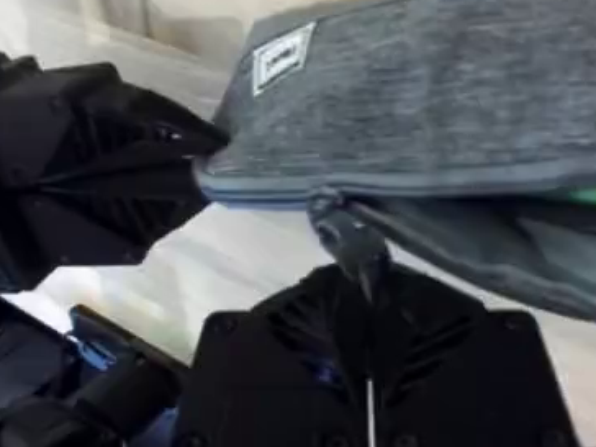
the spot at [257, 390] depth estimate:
126 mm
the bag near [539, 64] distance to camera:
162 mm
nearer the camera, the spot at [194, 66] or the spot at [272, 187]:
The spot at [272, 187]
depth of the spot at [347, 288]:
164 mm
